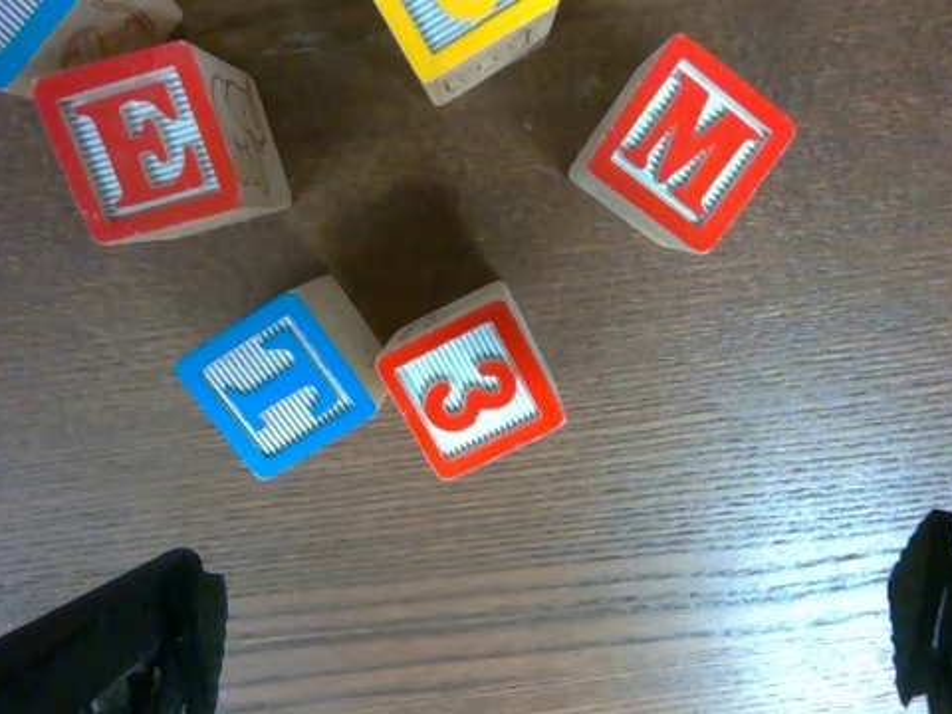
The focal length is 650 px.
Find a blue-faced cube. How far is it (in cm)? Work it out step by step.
Pixel: (278, 381)
Endpoints: (217, 426), (367, 329)
Apparent size = √((367 - 217)² + (426 - 329)²) = 179 px
Actual size ≈ 3.7 cm
Distance from the camera = focal length × actual size / apparent size = 650 × 3.7 / 179 = 13.4 cm
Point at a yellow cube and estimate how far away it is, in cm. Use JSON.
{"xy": [463, 30], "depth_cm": 11.6}
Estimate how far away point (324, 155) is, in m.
0.148
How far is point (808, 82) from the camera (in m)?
0.151
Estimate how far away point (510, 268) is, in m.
0.157
